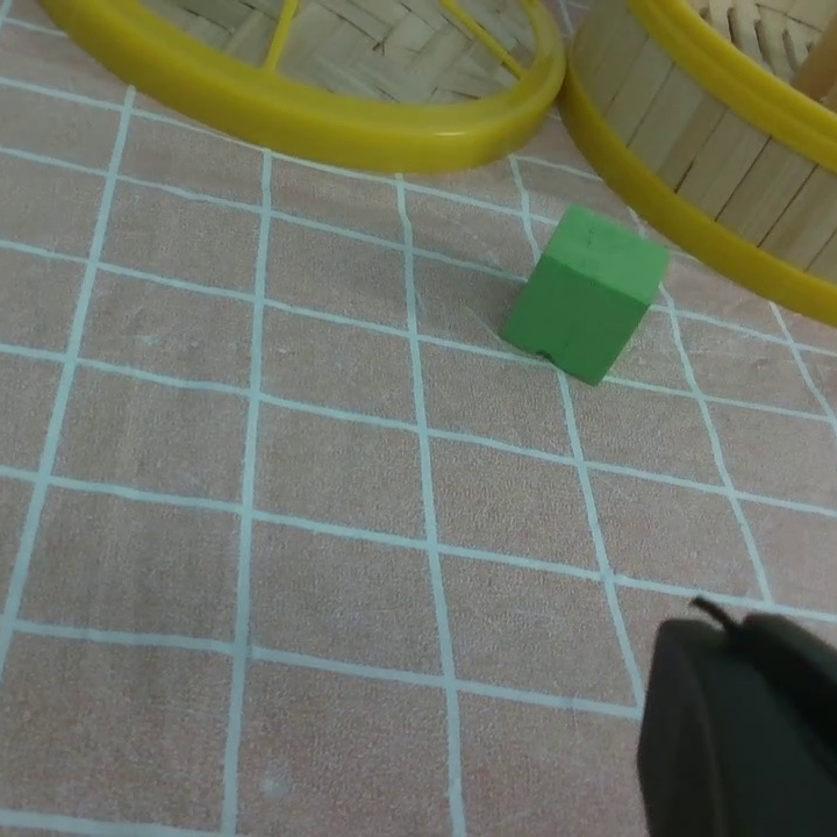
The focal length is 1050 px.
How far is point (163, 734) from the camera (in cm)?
20.9
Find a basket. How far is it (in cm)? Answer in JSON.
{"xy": [383, 85], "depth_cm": 36.8}
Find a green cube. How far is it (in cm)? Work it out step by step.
Position in the image: (584, 300)
Edge pixels: (552, 362), (623, 228)
Apparent span = √((623 − 552)² + (362 − 228)²) = 152 px
Actual span ≈ 4.6 cm
Distance from the camera = focal length × actual span ÷ apparent span = 1050 × 4.6 ÷ 152 = 31.8 cm
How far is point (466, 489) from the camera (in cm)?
27.9
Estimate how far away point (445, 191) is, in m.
0.372
